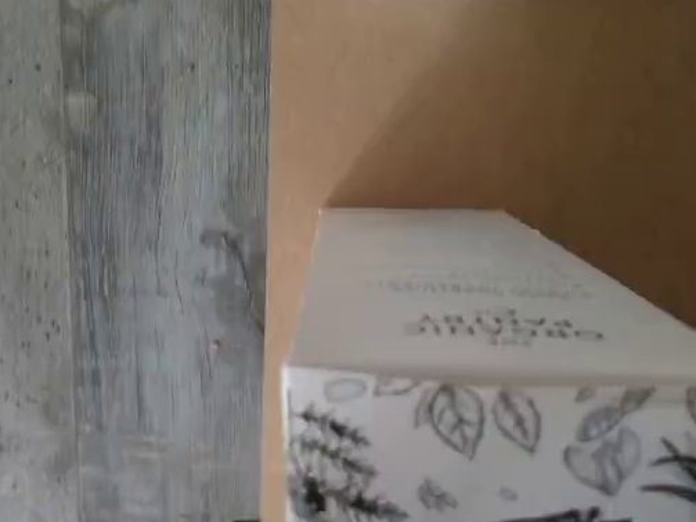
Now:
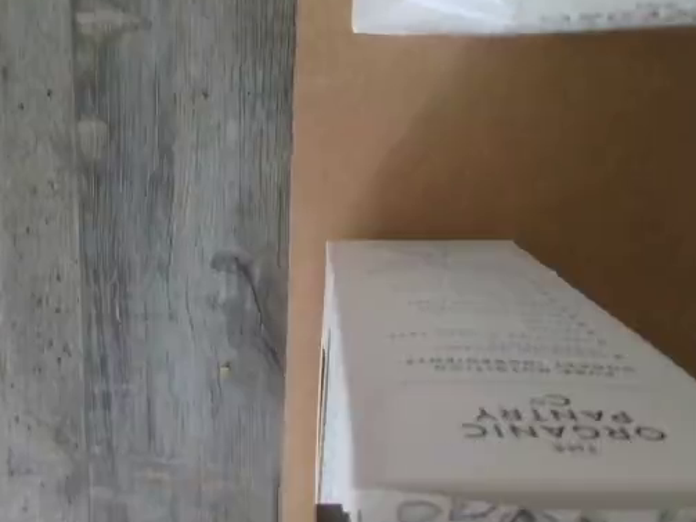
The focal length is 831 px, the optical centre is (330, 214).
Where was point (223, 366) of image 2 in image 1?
[213, 343]
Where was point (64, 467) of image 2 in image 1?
[53, 444]
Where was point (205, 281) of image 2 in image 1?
[194, 256]
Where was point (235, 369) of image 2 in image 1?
[225, 345]
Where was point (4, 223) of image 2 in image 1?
out of view
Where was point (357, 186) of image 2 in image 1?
[336, 148]
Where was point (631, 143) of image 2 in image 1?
[615, 102]
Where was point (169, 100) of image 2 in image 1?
[156, 73]
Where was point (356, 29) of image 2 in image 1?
out of view
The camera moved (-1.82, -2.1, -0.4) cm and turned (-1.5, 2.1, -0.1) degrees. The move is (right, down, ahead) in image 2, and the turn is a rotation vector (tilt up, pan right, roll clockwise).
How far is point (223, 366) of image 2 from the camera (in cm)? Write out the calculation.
In image 1: (213, 343)
Lens distortion: small
With the camera's turn undone = (213, 343) rotated by (1.5, -2.1, 0.1) degrees = (182, 321)
Parallax in y = 321 - 366 = -45 px
Pixels from centre = 321 - 214 = 107 px
Depth = (focal length × move down - pixels from centre × move ahead) / parallax = (831 × (-2.1) - 107 × (-0.4)) / (-45) = (-1745.1 - (-42.8)) / (-45) = -1702.3 / (-45) = 37.8 cm
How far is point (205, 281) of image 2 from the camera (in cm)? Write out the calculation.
In image 1: (194, 256)
Lens distortion: small
With the camera's turn undone = (194, 256) rotated by (1.5, -2.1, 0.1) degrees = (163, 234)
Parallax in y = 234 - 281 = -47 px
Pixels from centre = 234 - 214 = 20 px
Depth = (focal length × move down - pixels from centre × move ahead) / parallax = (831 × (-2.1) - 20 × (-0.4)) / (-47) = (-1745.1 - (-8)) / (-47) = -1737.1 / (-47) = 37.0 cm
